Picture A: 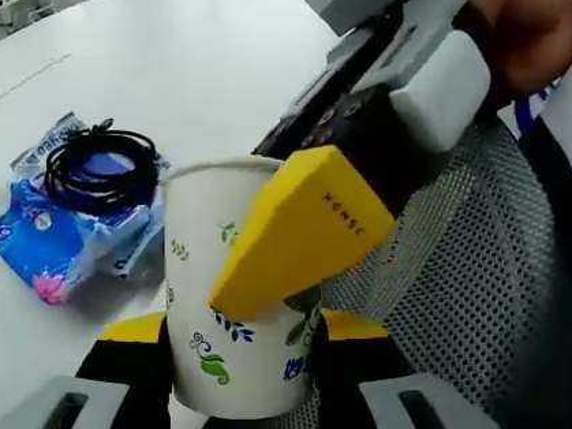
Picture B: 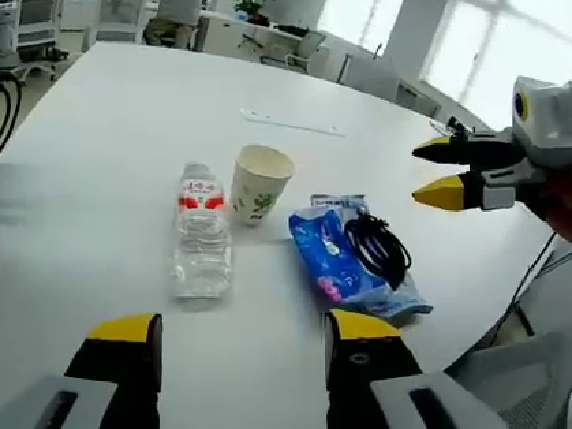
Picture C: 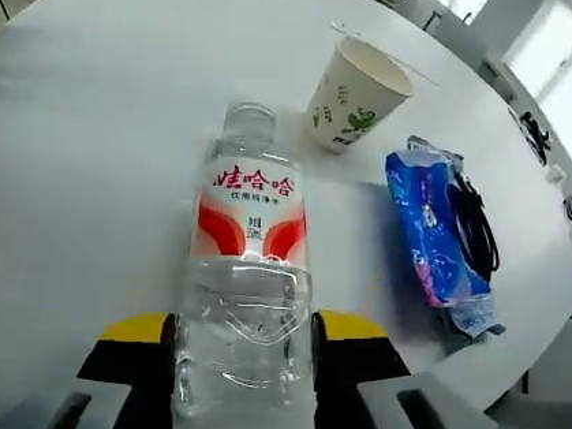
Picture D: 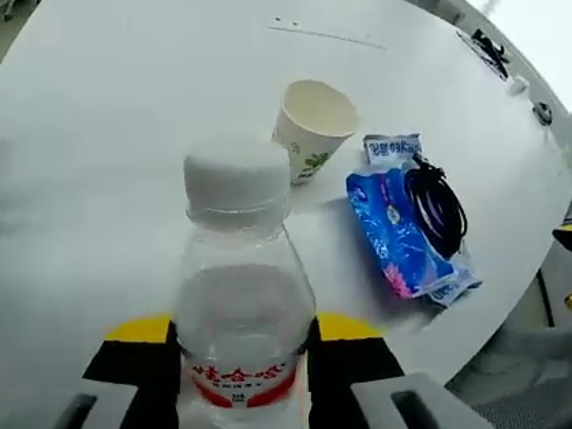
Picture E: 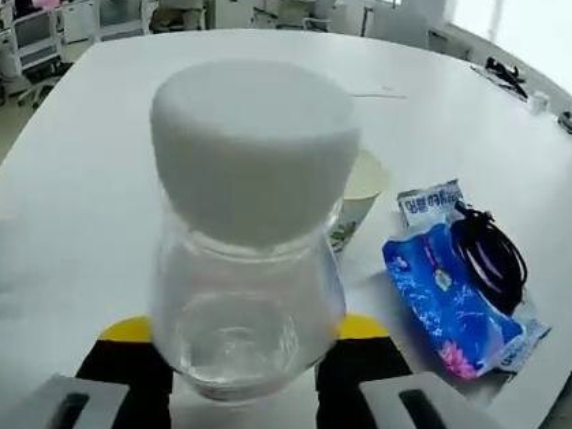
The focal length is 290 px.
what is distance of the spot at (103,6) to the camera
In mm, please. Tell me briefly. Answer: Somewhere near 1525 millimeters.
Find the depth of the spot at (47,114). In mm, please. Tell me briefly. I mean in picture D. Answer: Somewhere near 220 millimeters.
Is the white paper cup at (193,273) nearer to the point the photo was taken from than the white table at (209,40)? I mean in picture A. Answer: yes
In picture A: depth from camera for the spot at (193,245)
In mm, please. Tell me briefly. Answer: It's about 84 millimeters away.
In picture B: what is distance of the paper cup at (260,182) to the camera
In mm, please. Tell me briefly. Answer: I'd say 305 millimeters.
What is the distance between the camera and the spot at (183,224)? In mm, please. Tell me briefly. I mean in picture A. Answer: 86 millimeters from the camera.
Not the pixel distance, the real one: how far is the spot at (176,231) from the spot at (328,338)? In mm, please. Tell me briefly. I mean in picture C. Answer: My estimate is 104 millimeters.
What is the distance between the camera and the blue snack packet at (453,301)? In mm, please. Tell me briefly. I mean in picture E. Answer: 194 millimeters or so.
